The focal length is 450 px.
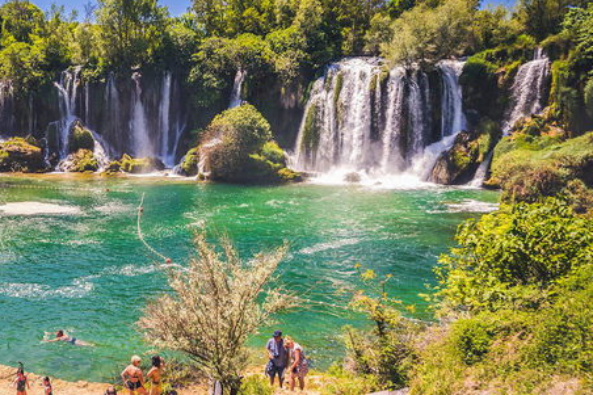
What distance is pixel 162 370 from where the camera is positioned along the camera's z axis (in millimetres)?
11269

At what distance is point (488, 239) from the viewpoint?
1095cm

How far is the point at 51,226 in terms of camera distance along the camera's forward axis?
2470cm

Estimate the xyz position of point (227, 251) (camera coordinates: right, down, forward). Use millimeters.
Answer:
(-1312, 1008, 8192)

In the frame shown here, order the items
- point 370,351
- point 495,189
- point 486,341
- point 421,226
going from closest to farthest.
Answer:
point 486,341 < point 370,351 < point 421,226 < point 495,189

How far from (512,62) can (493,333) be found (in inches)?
1471

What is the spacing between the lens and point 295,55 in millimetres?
49457

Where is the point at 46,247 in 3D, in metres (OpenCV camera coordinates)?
(-12.74, 2.53, 20.97)

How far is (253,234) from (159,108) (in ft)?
110

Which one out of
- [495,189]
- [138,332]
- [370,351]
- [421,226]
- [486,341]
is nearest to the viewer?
[486,341]

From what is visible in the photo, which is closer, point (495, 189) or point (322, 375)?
point (322, 375)

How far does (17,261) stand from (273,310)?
16.4 meters

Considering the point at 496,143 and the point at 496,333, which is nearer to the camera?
the point at 496,333

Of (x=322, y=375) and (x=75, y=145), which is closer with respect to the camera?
(x=322, y=375)

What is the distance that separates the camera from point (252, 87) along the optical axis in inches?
1981

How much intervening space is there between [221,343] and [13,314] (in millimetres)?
10752

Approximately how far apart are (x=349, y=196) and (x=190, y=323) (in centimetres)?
2823

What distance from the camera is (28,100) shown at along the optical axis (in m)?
50.4

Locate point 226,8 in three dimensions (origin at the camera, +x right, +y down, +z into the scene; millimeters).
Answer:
(-10903, -28421, 67483)

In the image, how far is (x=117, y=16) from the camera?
52.8 meters

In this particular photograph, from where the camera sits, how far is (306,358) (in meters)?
12.5

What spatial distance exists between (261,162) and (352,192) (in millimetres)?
9541

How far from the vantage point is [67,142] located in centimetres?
4938
